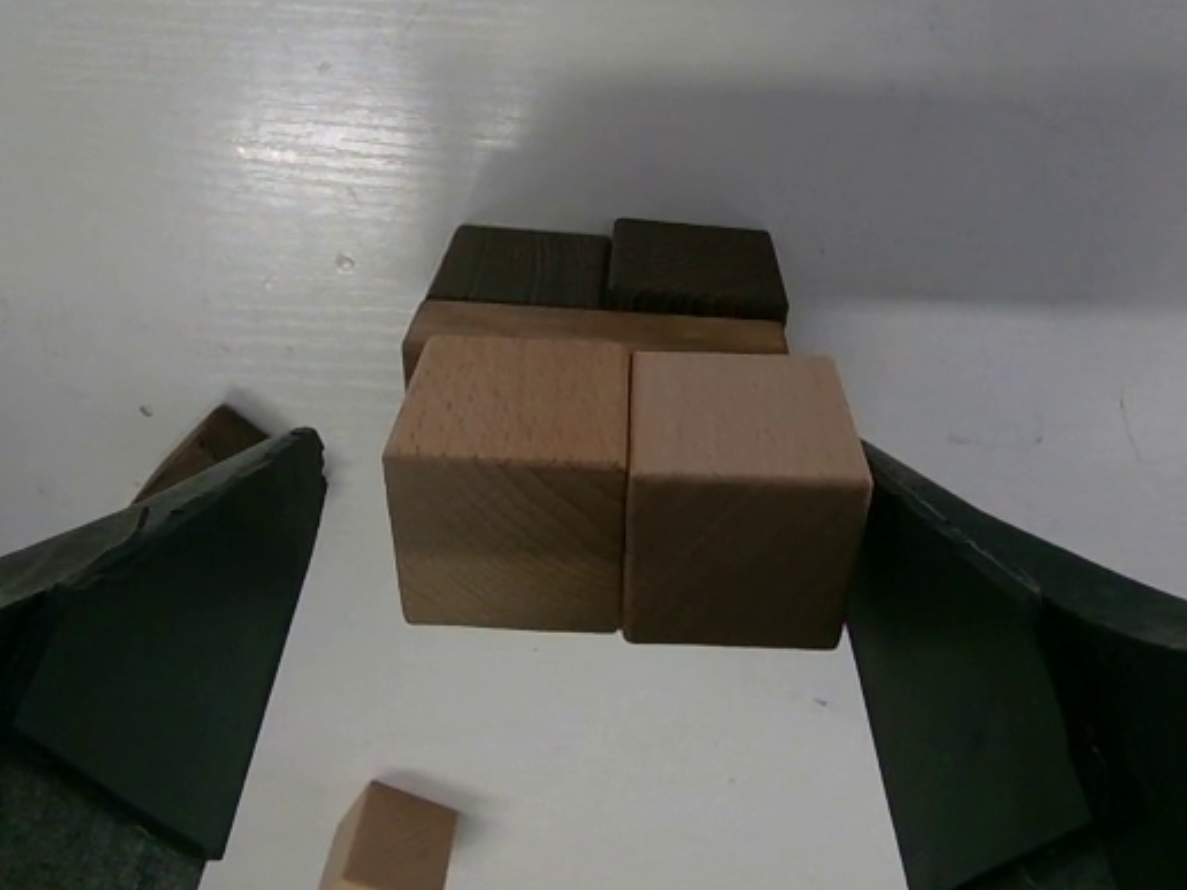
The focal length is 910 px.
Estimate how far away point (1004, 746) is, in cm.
8.2
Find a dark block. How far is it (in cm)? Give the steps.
Position in the image: (668, 267)
Edges: (611, 263), (781, 277)
Size in pixels = √((781 − 611)² + (277 − 263)²) = 171 px
Actual size ≈ 2.9 cm
Depth = focal length × actual size / size in pixels = 910 × 2.9 / 171 = 15.4 cm
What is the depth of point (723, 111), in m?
0.159
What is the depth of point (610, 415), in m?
0.120
